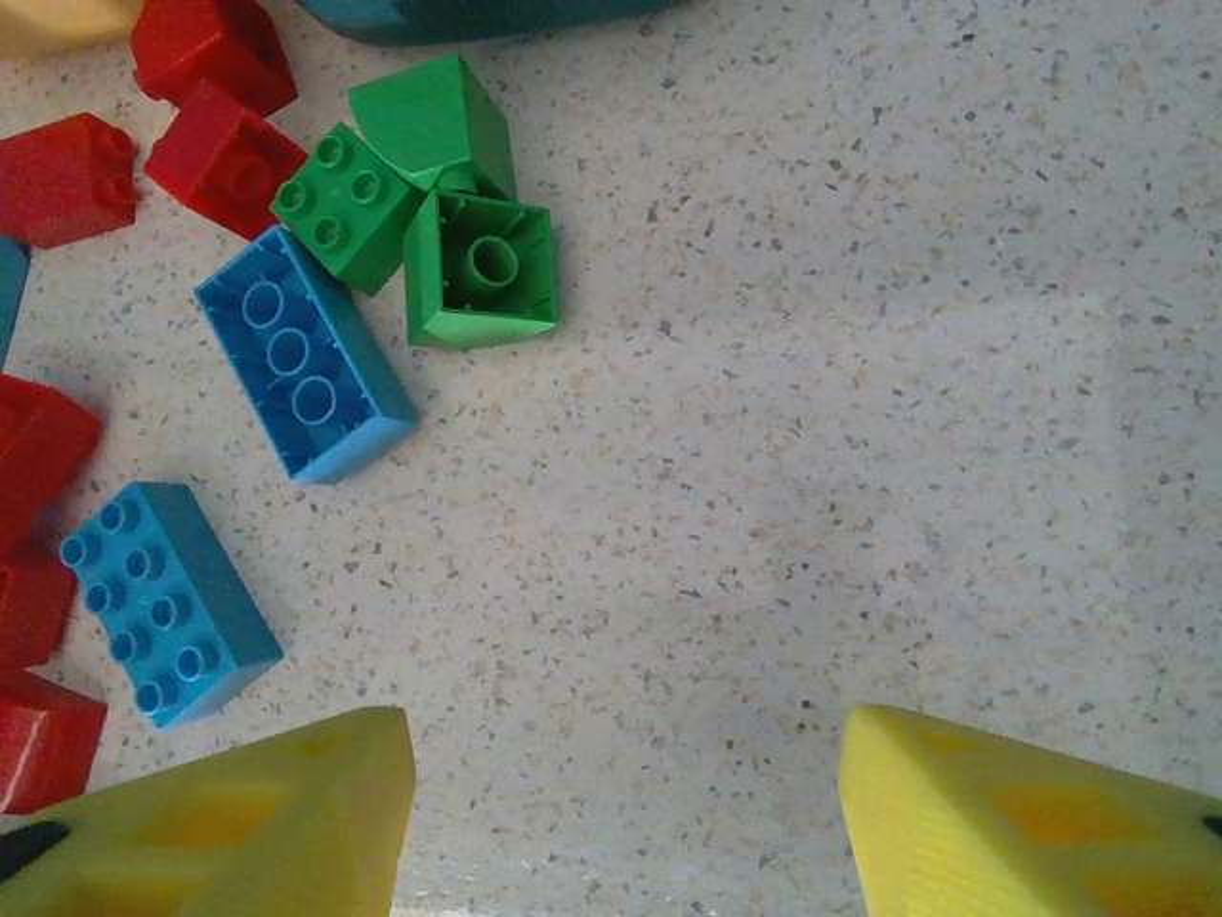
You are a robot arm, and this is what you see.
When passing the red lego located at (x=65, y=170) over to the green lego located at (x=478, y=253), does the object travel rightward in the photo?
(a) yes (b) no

(a)

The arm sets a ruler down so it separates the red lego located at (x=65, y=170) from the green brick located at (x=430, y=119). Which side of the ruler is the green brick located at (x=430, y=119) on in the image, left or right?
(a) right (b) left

(a)

